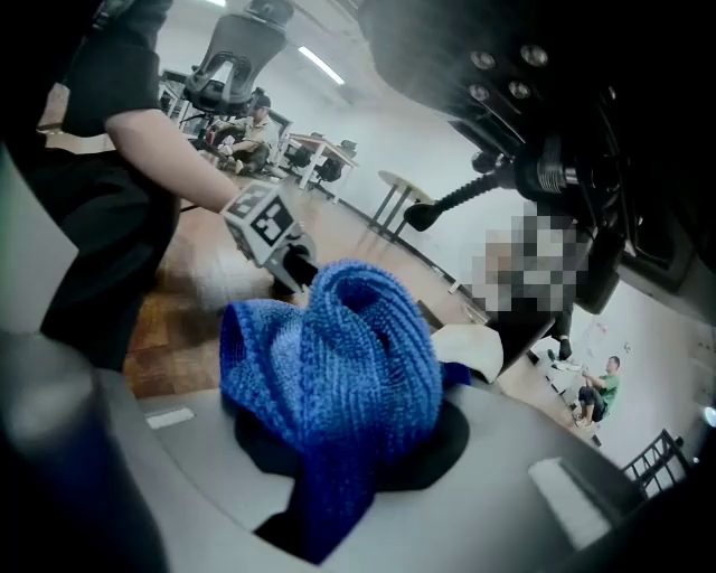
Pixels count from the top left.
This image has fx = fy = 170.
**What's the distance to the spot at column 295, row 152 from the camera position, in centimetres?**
293.7 centimetres.

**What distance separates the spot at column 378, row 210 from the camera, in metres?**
2.633 metres.

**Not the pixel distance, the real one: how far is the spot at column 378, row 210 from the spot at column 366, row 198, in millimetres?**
412 millimetres.

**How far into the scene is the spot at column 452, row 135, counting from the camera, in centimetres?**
203.4 centimetres.

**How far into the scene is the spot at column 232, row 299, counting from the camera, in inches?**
10.1 inches.

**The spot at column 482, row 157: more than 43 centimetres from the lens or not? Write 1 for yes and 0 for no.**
0

